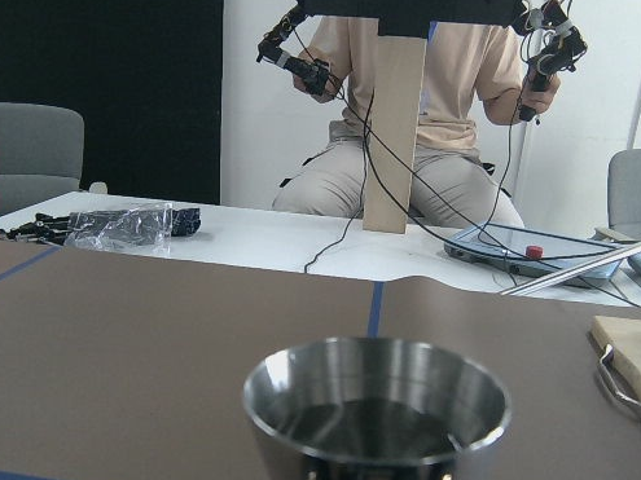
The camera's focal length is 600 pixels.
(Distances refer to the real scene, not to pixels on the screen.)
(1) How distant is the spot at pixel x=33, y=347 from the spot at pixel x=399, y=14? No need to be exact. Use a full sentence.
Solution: Taking depth into account, the spot at pixel x=399, y=14 and the spot at pixel x=33, y=347 are 0.95 metres apart.
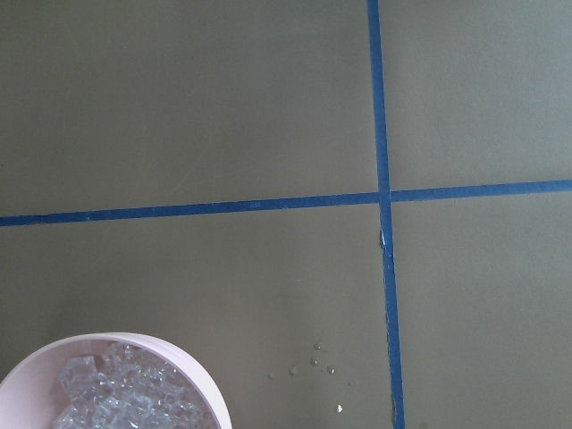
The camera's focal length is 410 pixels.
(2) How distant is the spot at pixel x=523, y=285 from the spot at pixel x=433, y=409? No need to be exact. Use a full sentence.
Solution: Taking depth into account, the spot at pixel x=433, y=409 and the spot at pixel x=523, y=285 are 0.14 metres apart.
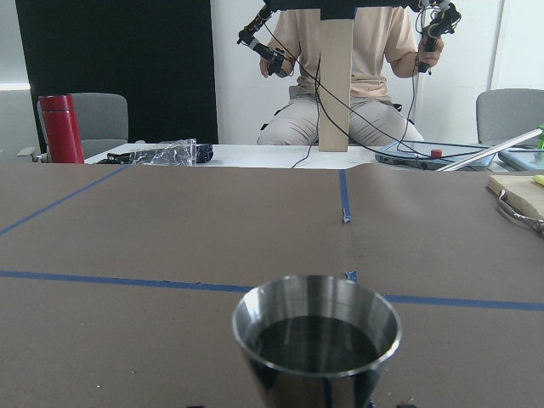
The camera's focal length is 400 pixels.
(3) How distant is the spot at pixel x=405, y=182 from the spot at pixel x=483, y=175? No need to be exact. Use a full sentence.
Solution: Taking depth into account, the spot at pixel x=483, y=175 and the spot at pixel x=405, y=182 are 0.14 metres apart.
